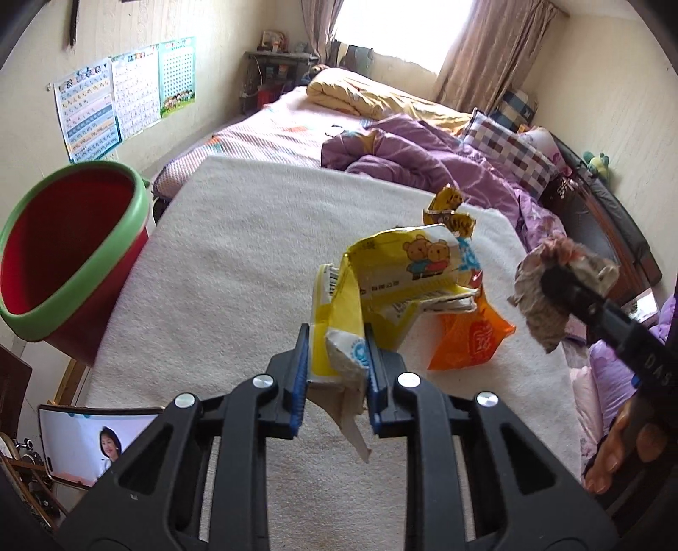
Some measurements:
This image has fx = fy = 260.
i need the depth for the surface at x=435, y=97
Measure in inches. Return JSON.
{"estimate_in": 84.7}
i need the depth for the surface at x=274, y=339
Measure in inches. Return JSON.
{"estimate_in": 7.8}
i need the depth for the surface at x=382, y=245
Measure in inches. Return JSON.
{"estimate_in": 4.7}
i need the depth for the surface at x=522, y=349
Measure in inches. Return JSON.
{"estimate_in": 9.5}
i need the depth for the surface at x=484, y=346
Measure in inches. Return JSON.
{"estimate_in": 8.4}
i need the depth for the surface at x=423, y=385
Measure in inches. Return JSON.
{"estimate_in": 2.9}
